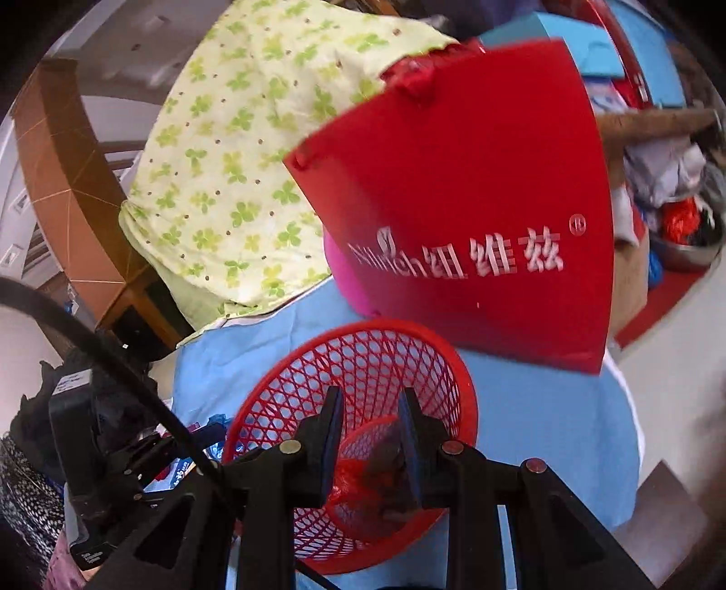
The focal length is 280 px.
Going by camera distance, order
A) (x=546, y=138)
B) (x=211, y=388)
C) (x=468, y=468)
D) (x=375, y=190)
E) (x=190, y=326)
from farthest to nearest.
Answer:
(x=190, y=326), (x=211, y=388), (x=375, y=190), (x=546, y=138), (x=468, y=468)

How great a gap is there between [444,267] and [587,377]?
8.41 inches

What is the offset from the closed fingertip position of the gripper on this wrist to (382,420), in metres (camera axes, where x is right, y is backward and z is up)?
(0.017, -0.211, -0.090)

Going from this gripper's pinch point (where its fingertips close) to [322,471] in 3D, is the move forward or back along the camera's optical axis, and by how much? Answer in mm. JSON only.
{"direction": "back", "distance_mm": 57}

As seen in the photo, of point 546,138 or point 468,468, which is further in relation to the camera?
point 546,138

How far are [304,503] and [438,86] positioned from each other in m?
0.21

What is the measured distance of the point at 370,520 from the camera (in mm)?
219

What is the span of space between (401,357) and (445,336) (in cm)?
9.4

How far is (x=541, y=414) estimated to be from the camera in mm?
248

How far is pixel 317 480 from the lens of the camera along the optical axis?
69 mm

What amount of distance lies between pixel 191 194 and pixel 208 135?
0.26m

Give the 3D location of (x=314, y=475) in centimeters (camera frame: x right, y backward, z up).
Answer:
(-1.5, -7.0, -4.4)

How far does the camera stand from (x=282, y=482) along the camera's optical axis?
0.06 meters

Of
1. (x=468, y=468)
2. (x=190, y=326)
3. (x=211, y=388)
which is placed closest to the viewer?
(x=468, y=468)

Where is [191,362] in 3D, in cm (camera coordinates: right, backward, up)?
(-56.9, -76.5, -13.4)

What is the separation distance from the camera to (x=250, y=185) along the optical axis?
910mm

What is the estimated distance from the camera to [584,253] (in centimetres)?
15.9

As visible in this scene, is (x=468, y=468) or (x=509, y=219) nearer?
(x=468, y=468)

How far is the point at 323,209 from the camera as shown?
0.31m

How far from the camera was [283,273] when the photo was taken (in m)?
0.94

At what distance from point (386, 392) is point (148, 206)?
4.228ft

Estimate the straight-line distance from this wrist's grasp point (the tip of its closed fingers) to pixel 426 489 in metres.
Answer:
0.07

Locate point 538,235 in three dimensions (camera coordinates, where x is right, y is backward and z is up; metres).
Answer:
(0.126, -0.171, 0.063)

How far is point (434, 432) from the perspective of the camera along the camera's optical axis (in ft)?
0.29

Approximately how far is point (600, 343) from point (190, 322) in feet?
4.74

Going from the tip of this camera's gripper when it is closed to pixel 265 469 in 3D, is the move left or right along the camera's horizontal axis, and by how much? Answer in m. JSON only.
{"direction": "left", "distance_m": 0.029}

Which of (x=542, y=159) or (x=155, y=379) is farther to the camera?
(x=155, y=379)
